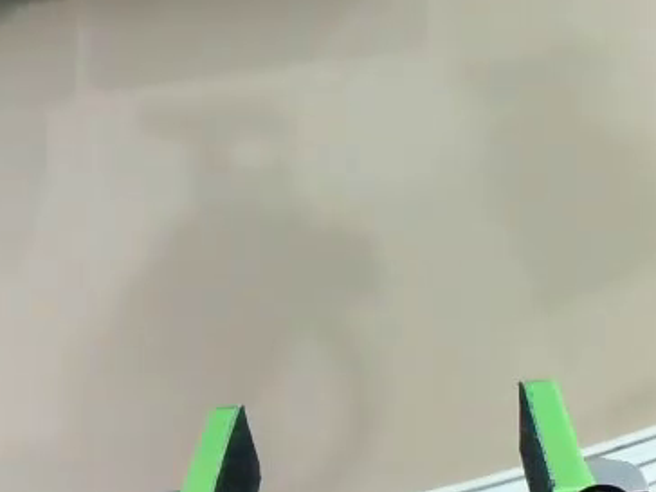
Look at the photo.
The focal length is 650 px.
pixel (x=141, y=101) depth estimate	392mm
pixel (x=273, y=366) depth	425mm
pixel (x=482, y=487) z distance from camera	609mm
